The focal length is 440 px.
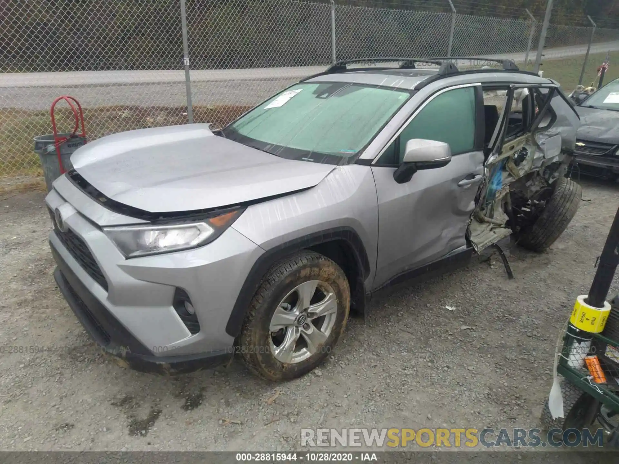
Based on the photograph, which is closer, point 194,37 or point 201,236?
point 201,236

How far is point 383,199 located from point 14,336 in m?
2.58

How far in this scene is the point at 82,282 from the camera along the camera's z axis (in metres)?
2.27

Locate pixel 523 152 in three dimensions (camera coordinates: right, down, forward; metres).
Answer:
(1.93, -0.72, 4.00)

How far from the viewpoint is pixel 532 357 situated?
2965 mm

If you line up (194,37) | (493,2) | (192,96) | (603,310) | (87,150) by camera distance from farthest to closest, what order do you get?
1. (493,2)
2. (194,37)
3. (192,96)
4. (87,150)
5. (603,310)

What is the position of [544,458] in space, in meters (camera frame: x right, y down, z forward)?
(1.18, 1.14, 2.23)

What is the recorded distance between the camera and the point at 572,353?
6.90 ft

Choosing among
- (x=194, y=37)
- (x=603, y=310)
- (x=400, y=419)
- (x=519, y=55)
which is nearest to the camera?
(x=603, y=310)

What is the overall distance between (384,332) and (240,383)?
1.09 m

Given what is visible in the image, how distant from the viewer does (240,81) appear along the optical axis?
1038 cm

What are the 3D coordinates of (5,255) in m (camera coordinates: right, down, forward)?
(-2.75, 0.21, 4.01)

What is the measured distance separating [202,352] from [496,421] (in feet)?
5.36

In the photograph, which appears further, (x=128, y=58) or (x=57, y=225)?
(x=128, y=58)

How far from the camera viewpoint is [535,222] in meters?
4.30

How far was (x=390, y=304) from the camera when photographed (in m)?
3.48

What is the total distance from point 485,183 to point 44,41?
10326mm

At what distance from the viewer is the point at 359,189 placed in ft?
8.39

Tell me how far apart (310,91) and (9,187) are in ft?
14.9

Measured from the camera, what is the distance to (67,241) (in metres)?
2.46

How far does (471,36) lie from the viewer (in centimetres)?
1366

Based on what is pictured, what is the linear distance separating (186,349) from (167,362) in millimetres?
98
